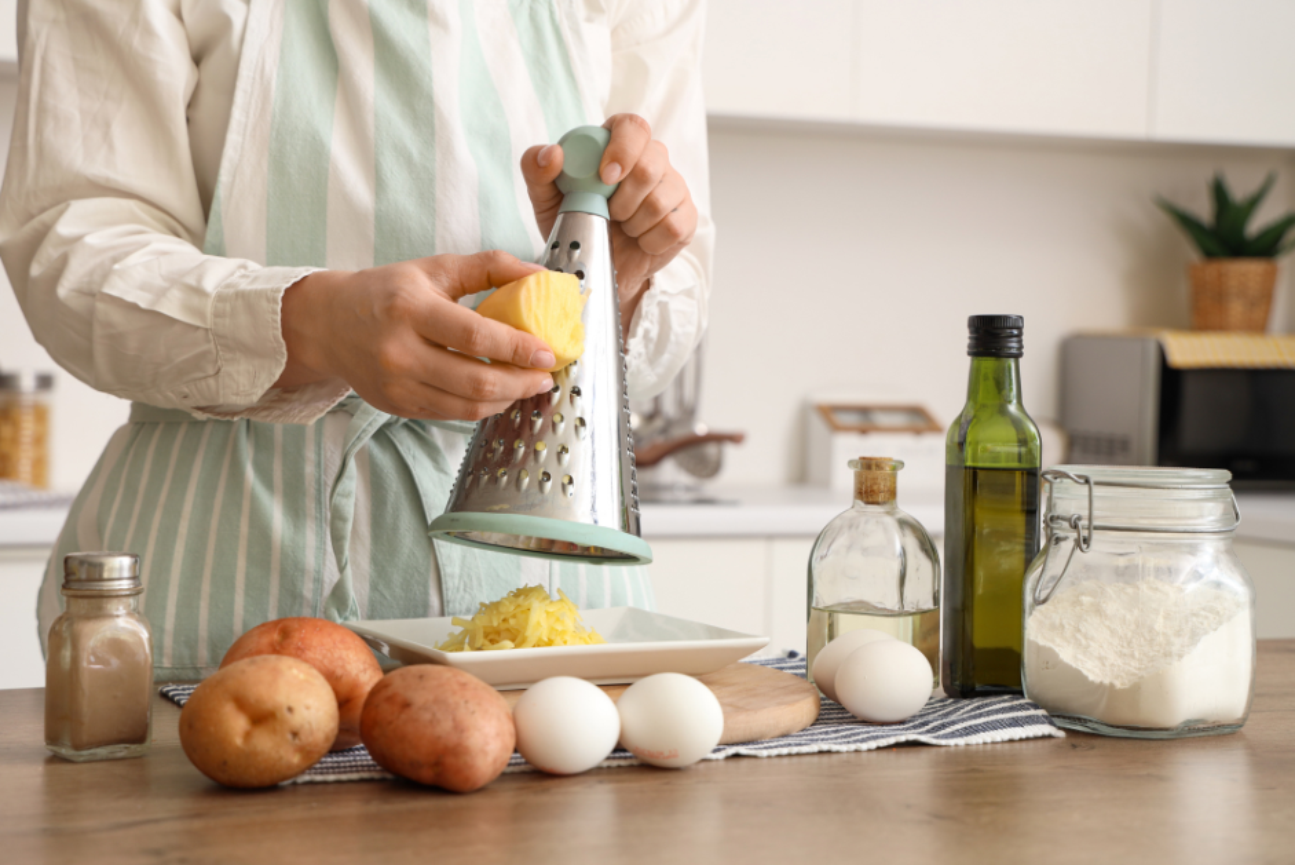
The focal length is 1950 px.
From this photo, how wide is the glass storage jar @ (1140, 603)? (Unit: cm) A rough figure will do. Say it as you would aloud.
eleven centimetres
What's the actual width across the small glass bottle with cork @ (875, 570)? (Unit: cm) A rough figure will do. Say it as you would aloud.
seven centimetres
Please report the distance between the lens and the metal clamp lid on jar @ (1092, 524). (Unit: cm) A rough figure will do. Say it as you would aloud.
ninety-seven centimetres
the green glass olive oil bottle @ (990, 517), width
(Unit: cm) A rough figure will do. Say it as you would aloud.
five centimetres
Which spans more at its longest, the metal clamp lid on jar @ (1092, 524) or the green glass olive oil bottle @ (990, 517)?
the green glass olive oil bottle
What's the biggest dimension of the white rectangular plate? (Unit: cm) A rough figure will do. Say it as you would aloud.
twenty-one centimetres
